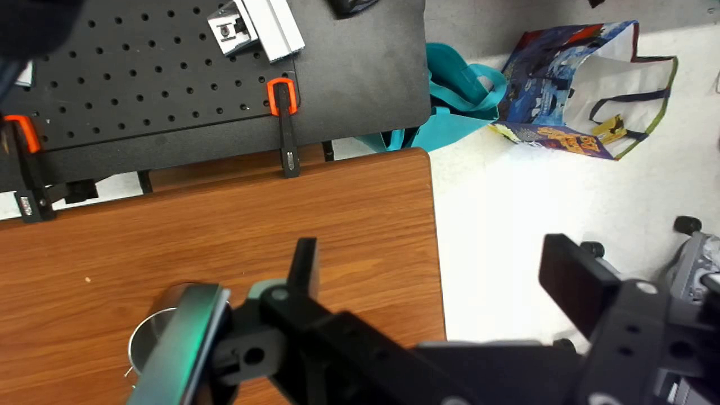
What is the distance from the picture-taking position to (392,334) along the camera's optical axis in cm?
53.8

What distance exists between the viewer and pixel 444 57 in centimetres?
96.6

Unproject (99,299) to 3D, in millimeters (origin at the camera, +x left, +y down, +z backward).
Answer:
(289, 107, -459)

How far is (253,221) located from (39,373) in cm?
29.7

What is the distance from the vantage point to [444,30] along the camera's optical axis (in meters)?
1.17

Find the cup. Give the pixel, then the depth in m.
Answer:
(163, 301), 0.435 m

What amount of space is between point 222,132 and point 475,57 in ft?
3.14

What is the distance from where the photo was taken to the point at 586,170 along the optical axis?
135.8cm

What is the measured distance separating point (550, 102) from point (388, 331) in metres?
0.72

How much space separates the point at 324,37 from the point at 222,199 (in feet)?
0.69

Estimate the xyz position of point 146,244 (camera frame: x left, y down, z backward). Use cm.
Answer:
(23.4, 4.5, -45.3)

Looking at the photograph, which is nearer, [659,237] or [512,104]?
[512,104]

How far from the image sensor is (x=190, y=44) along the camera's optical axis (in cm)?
42.7

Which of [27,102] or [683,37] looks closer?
[27,102]

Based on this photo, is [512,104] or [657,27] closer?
[512,104]

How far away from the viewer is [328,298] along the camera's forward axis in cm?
50.8

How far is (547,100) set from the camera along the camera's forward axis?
0.98m

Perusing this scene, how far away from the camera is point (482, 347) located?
0.315 ft
